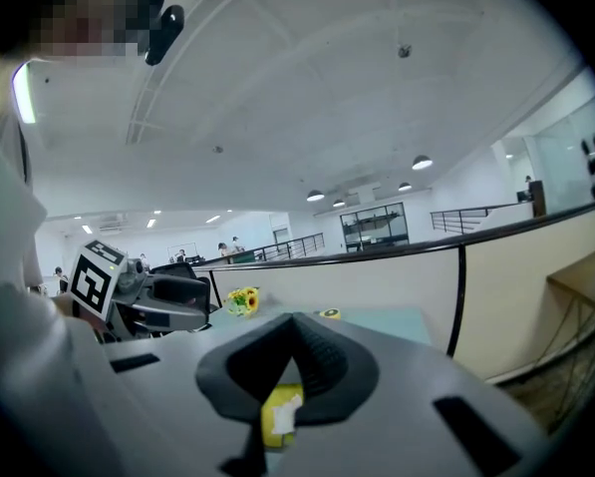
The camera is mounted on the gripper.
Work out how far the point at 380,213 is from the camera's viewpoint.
About 642.0 centimeters.
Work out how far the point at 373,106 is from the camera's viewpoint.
About 241.4 centimeters.
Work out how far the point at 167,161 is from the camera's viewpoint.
About 224.3 centimeters.
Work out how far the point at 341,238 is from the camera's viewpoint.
About 699.3 centimeters.
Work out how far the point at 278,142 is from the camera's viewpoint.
About 330.3 centimeters.
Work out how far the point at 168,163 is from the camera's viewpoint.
About 227.1 centimeters.
